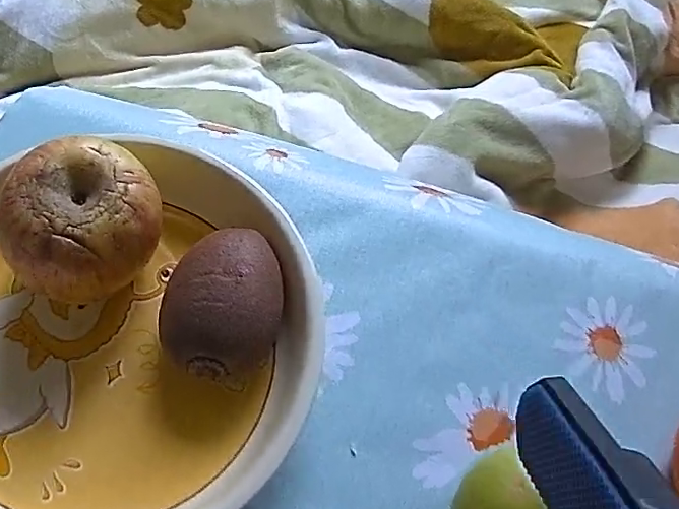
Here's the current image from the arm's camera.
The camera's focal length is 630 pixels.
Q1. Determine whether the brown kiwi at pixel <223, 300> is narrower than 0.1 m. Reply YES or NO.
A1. YES

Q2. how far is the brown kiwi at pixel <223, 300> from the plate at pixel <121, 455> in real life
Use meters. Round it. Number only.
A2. 0.08

